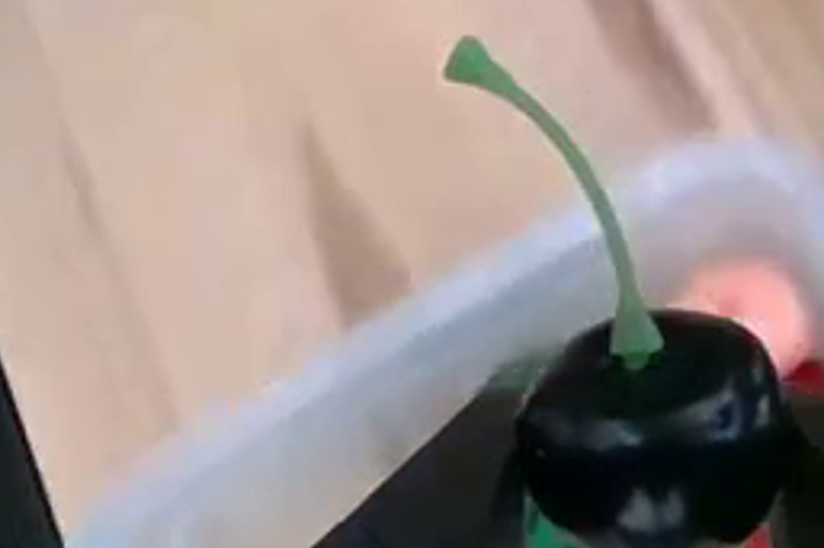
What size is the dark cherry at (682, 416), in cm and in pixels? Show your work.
Actual size ≈ 2.5 cm
Edges: (568, 531), (756, 343)
Size in pixels = √((756 - 568)² + (531 - 343)²) = 266 px
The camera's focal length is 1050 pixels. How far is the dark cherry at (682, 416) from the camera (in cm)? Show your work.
Distance from the camera = focal length × actual size / size in pixels = 1050 × 2.5 / 266 = 9.9 cm
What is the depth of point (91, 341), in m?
0.31
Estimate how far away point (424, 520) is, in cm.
7.5
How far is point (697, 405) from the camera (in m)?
0.09
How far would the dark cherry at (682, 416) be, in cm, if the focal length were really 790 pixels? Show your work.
Distance from the camera = focal length × actual size / size in pixels = 790 × 2.5 / 266 = 7.4 cm
